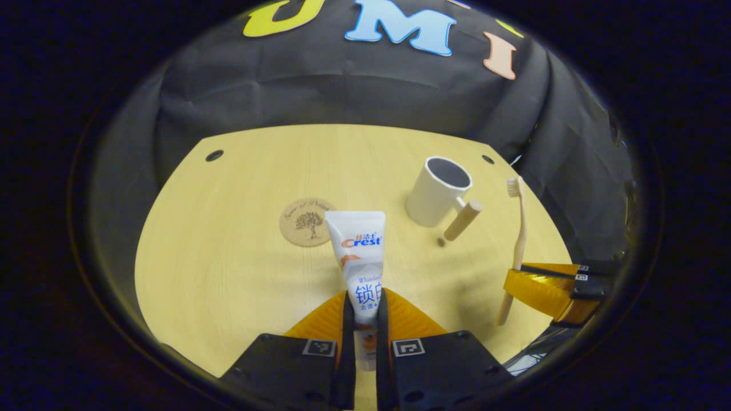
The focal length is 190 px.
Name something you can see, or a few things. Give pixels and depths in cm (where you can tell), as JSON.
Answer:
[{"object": "toothbrush", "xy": [521, 244]}, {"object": "cup", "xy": [437, 191], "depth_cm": 23.5}, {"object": "white toothpaste tube", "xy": [357, 250], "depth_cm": 9.7}, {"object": "round cork coaster", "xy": [306, 222]}]

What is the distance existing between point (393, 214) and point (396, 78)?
46.5 cm

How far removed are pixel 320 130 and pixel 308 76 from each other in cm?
20.5

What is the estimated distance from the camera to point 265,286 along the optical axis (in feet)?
0.65

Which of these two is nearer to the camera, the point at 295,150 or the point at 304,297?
the point at 304,297

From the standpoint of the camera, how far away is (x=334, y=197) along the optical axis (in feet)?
1.01

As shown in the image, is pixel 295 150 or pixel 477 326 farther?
pixel 295 150

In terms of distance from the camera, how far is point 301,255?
0.23 meters

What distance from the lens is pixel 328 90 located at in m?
0.42

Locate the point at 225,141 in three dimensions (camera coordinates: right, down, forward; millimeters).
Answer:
(-440, -245, 412)

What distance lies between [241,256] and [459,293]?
32.8 centimetres

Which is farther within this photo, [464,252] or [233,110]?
[233,110]

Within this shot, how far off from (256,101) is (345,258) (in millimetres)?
619

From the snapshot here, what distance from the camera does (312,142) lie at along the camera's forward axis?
0.42 meters

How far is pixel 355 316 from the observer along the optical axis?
0.10 metres

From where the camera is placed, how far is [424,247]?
27.2 centimetres

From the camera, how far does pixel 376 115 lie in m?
0.51

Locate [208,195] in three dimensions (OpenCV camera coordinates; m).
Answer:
(-0.322, -0.035, 0.272)
